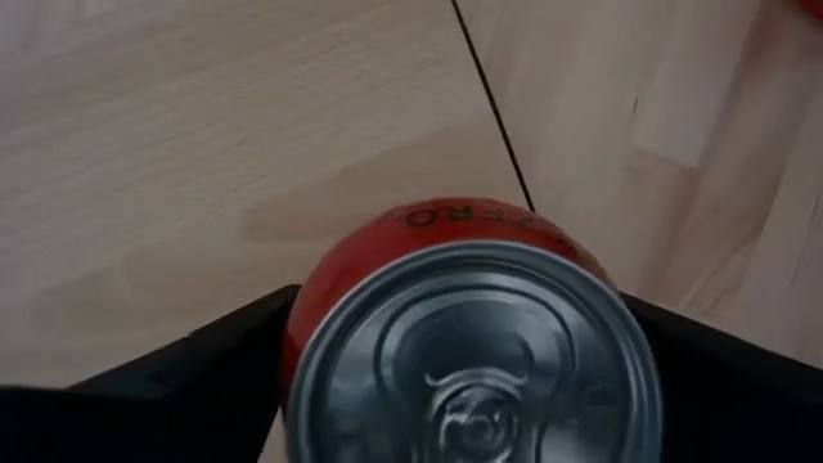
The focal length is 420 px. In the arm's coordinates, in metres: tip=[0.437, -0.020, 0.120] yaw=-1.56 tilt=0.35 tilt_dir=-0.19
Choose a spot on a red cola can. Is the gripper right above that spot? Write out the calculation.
Red cola can: pixel (467, 354)
Where the gripper would land: (452, 307)
Gap right in the picture ≈ -0.004 m
Gap up in the picture ≈ -0.002 m
Picture right, in the arm's axes = (cos(yaw), sin(yaw)) = (cos(-1.56), sin(-1.56)) = (0.011, -1.000)
Picture up, in the arm's axes = (-sin(yaw), cos(yaw)) = (1.000, 0.011)
Move = gap right × picture right + gap up × picture up = -0.004 × (0.011, -1.000) + (-0.002) × (1.000, 0.011) = (-0.002, 0.004) m
Target = tip + move = (0.437, -0.020) + (-0.002, 0.004) = (0.435, -0.016) m
Distance to move = √((-0.002)² + 0.004²) = 0.004 m
Lined up (within 0.02 m)? 0.004 < 0.02, so yes
